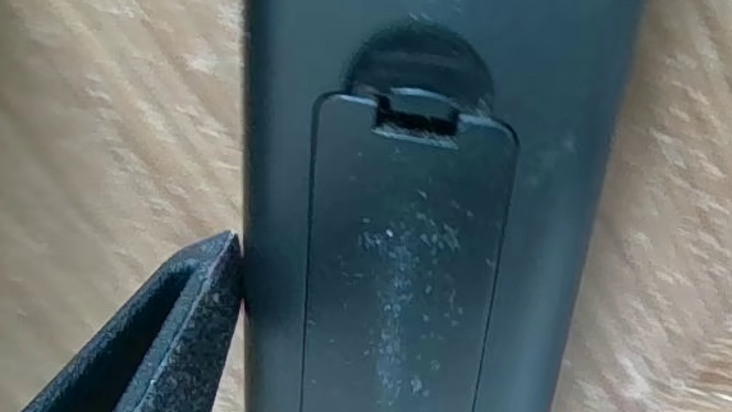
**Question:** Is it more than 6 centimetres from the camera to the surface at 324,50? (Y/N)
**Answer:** Y.

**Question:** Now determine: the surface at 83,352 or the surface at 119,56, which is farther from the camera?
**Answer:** The surface at 119,56.

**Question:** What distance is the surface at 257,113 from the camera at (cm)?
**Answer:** Approximately 10.6 centimetres.

